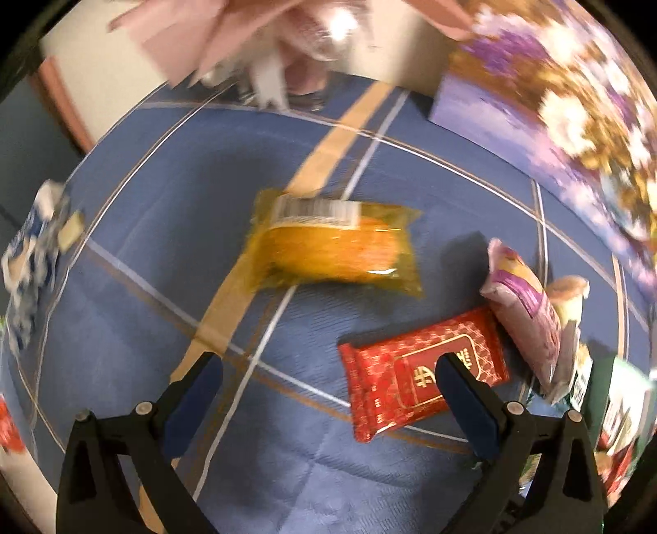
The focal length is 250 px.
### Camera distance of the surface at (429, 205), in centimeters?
18.2 centimeters.

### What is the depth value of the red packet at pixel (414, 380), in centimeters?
13.0 centimeters.

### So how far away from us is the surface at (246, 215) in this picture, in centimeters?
17.5 centimeters.

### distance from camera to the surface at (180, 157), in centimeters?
20.3 centimeters.

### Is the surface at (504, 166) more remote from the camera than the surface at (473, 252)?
Yep.

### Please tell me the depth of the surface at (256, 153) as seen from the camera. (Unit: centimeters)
20.1 centimeters.

